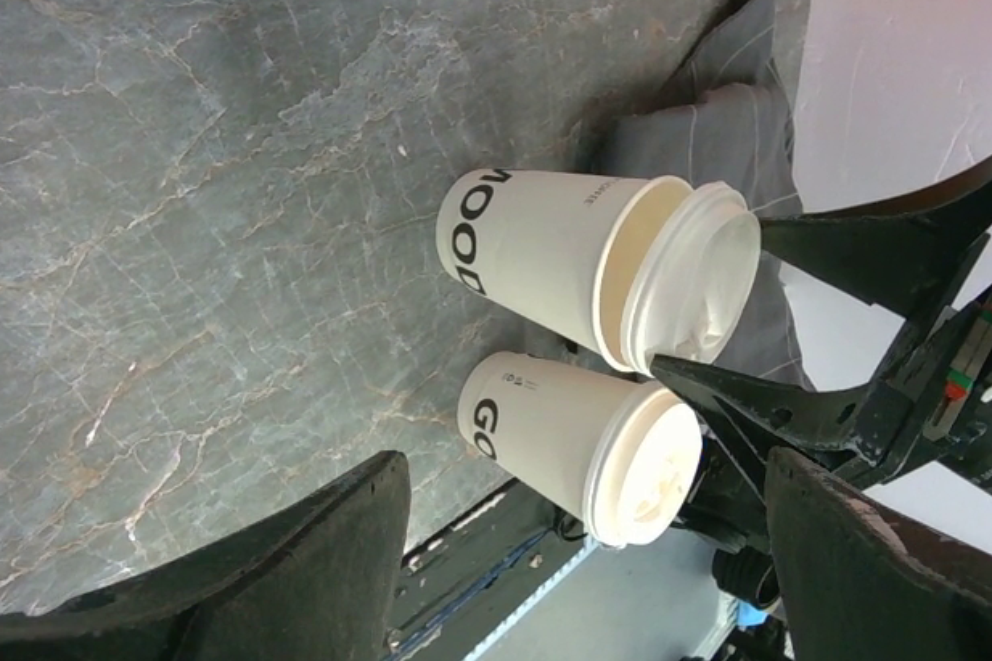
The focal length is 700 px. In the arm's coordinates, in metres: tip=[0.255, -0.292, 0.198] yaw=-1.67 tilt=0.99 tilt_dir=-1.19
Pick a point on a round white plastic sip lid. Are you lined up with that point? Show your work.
Round white plastic sip lid: at (698, 270)
Going straight down, the gripper lands at: (164, 280)
Offset right in the picture ≈ 0.152 m
Offset up in the picture ≈ -0.012 m
Picture right, in the arm's axes = (cos(yaw), sin(yaw)) = (cos(-1.67), sin(-1.67)) = (-0.099, -0.995)
Picture up, in the arm's axes = (-sin(yaw), cos(yaw)) = (0.995, -0.099)
Move = offset right × picture right + offset up × picture up = 0.152 × (-0.099, -0.995) + (-0.012) × (0.995, -0.099) = (-0.027, -0.150) m
Target = tip + move = (0.255, -0.292) + (-0.027, -0.150) = (0.228, -0.442) m
Length of the move = √((-0.027)² + (-0.150)²) = 0.152 m
Lined up (within 0.02 m)? 0.152 ≥ 0.02, so no
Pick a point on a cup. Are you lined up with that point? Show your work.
Cup: at (594, 435)
Going straight down, the gripper lands at: (164, 280)
Offset right in the picture ≈ 0.132 m
Offset up in the picture ≈ -0.098 m
Picture right, in the arm's axes = (cos(yaw), sin(yaw)) = (cos(-1.67), sin(-1.67)) = (-0.099, -0.995)
Picture up, in the arm's axes = (-sin(yaw), cos(yaw)) = (0.995, -0.099)
Move = offset right × picture right + offset up × picture up = 0.132 × (-0.099, -0.995) + (-0.098) × (0.995, -0.099) = (-0.111, -0.122) m
Target = tip + move = (0.255, -0.292) + (-0.111, -0.122) = (0.144, -0.414) m
Length of the move = √((-0.111)² + (-0.122)²) = 0.165 m
Lined up (within 0.02 m)? 0.165 ≥ 0.02, so no
